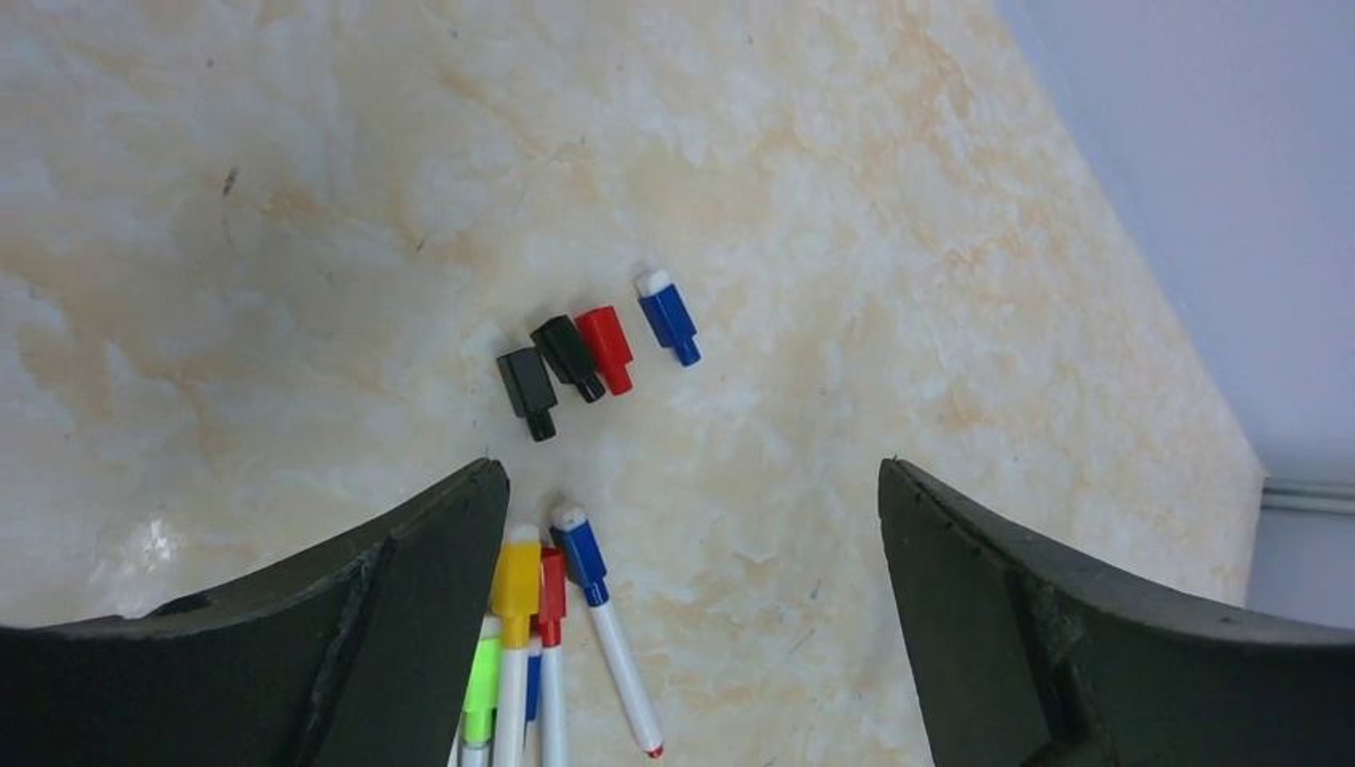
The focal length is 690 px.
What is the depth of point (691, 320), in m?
0.286
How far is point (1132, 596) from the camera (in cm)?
7.7
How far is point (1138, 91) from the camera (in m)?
0.470
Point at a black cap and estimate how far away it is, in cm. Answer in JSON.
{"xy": [556, 339], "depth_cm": 25.2}
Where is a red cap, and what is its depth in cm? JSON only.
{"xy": [600, 326], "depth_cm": 26.1}
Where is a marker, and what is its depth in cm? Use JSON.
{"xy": [566, 515], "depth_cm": 25.0}
